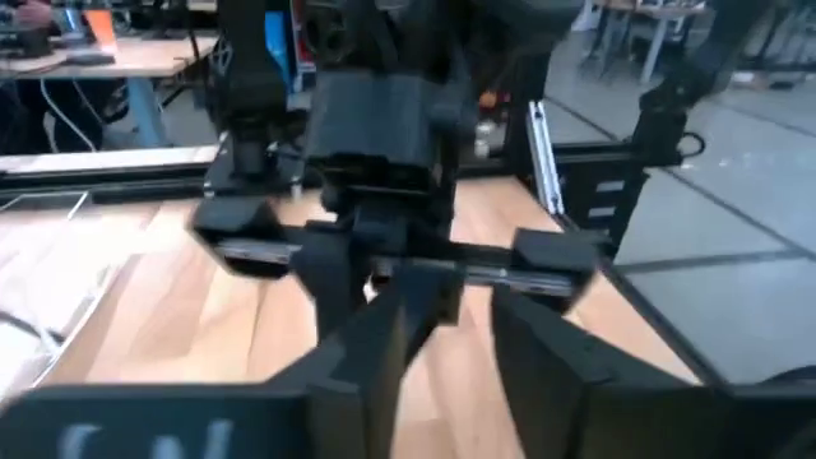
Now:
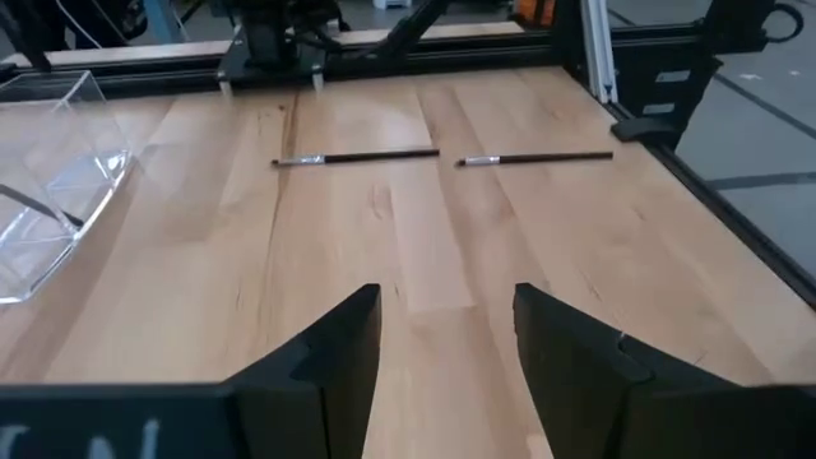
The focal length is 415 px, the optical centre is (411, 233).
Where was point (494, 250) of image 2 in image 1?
[457, 360]
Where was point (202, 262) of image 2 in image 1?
[183, 376]
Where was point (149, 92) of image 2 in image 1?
[136, 198]
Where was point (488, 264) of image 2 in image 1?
[452, 375]
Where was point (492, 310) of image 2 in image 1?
[456, 422]
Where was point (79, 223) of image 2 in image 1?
[60, 339]
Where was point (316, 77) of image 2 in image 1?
[295, 187]
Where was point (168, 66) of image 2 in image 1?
[156, 173]
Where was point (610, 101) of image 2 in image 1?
[557, 212]
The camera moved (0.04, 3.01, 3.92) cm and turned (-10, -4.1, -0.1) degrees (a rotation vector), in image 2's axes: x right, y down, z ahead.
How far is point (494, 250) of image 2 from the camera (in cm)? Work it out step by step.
Match in image 1: (457, 360)
Lens distortion: small
With the camera's turn undone = (457, 360) rotated by (10, 4.1, 0.1) degrees = (485, 285)
Shift in y = 285 − 250 = 35 px
Pixels from centre = 285 − 233 = 52 px
Depth = (focal length × move down − pixels from centre × move ahead) / shift = (415 × 3.01 − 52 × 3.92) / 35 = (1249.15 − 203.84) / 35 = 1045.31 / 35 = 29.9 cm
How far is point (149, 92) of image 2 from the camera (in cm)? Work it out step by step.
Match in image 1: (136, 198)
Lens distortion: small
With the camera's turn undone = (136, 198) rotated by (10, 4.1, 0.1) degrees = (170, 126)
Shift in y = 126 − 92 = 34 px
Pixels from centre = 126 − 233 = -107 px
Depth = (focal length × move down − pixels from centre × move ahead) / shift = (415 × 3.01 − (-107) × 3.92) / 34 = (1249.15 − (-419.44)) / 34 = 1668.59 / 34 = 49.1 cm
